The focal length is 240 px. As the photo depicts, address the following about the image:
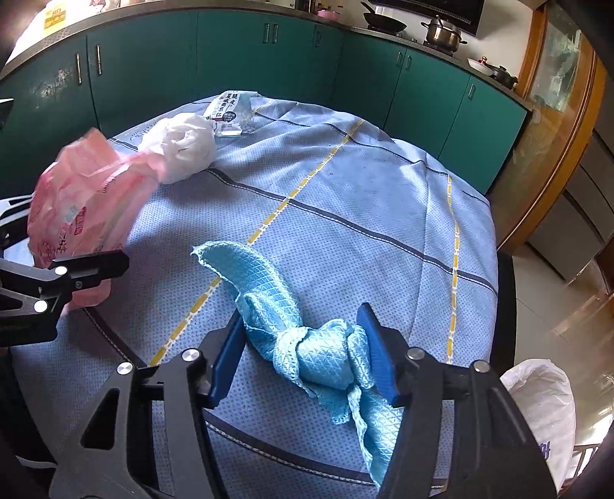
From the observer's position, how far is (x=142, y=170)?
13.0 centimetres

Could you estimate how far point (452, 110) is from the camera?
3.412 ft

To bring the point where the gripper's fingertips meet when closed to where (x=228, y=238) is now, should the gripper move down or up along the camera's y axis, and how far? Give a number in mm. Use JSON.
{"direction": "up", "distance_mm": 44}

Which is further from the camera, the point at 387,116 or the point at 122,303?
the point at 387,116

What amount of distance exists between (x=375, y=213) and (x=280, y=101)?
0.883 feet

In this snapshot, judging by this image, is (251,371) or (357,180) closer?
(251,371)

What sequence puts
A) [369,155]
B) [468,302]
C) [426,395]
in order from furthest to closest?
[369,155]
[468,302]
[426,395]

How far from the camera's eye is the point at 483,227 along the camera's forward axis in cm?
21.6

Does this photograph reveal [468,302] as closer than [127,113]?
Yes

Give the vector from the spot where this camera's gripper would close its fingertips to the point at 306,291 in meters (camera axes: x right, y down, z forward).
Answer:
(0.000, -0.010, 0.013)

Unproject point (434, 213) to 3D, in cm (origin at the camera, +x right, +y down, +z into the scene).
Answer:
(13.3, -3.6, 21.3)

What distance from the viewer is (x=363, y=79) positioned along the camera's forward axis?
1.22m

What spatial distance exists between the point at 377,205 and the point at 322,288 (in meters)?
0.11

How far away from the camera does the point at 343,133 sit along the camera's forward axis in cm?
29.1

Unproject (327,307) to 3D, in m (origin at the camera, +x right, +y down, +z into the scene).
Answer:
(0.014, 0.035, 0.138)

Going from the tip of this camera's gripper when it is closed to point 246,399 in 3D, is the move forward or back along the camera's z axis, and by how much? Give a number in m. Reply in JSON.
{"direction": "back", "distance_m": 0.032}

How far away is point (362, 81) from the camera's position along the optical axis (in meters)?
1.24

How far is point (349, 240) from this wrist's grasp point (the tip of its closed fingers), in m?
0.07

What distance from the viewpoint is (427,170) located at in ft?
0.88

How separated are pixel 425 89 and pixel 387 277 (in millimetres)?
1501

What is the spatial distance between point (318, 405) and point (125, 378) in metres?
0.09

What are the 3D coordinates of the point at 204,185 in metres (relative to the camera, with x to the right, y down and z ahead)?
(-0.091, -0.058, 0.196)

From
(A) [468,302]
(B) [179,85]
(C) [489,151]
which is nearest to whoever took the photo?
(A) [468,302]

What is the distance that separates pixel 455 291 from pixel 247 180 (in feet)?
0.67

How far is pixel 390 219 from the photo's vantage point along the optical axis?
198 mm

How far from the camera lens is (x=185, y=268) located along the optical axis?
0.14 meters

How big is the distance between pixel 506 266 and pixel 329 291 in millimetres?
1275
